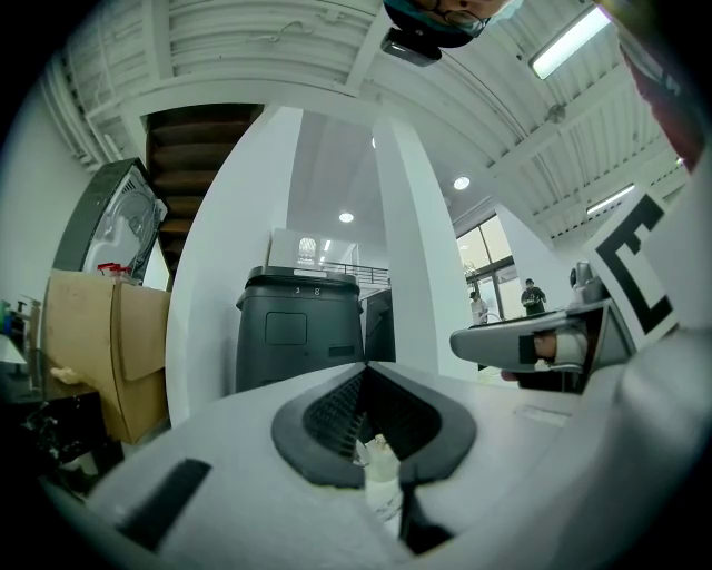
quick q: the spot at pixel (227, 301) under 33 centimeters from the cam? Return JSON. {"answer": false}
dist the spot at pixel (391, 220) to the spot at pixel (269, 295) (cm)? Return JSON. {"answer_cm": 62.9}
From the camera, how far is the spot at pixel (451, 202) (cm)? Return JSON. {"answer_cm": 502.4}
